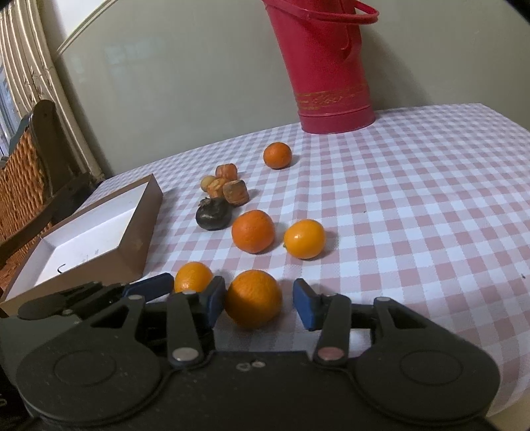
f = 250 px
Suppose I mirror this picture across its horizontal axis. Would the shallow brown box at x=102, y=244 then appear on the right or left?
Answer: left
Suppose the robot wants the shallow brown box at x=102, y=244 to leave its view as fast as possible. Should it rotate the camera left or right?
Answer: right
